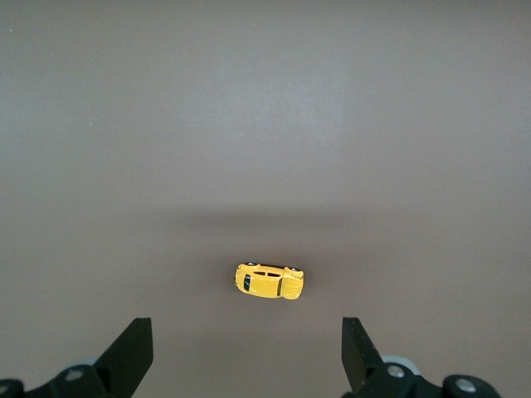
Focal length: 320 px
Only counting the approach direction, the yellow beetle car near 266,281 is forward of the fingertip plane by 0.31 m.
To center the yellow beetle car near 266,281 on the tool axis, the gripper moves 0.01 m right and 0.08 m down.
